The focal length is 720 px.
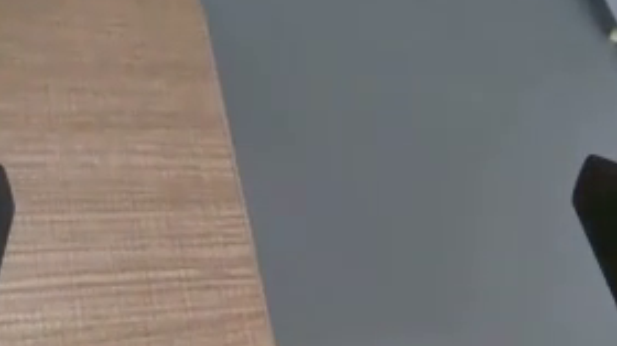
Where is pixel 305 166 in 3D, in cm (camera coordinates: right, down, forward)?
(-1.1, -1.0, 127.4)

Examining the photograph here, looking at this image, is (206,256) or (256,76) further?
(256,76)

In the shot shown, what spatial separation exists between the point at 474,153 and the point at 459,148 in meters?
0.04

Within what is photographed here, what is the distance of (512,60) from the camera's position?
1.67 metres

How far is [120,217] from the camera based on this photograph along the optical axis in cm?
26.7

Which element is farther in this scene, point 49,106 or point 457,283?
point 457,283

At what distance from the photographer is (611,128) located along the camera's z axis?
1713 mm

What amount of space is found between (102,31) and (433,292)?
1045 mm

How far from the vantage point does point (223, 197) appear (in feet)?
0.96

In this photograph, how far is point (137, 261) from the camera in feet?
0.86

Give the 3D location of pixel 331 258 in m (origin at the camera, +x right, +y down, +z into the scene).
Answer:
(0.034, 0.145, 1.205)

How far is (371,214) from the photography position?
50.69 inches

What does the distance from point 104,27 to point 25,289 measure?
123 mm

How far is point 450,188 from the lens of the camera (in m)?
1.40

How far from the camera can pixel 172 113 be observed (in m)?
0.30

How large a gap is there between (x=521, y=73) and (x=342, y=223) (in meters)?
0.66

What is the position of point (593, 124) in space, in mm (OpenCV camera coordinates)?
(631, -104, 1693)

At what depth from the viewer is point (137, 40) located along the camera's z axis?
0.31 meters

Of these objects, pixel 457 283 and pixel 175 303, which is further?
pixel 457 283

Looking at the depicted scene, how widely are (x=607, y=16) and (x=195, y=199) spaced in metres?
1.87

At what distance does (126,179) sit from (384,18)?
133.4 cm
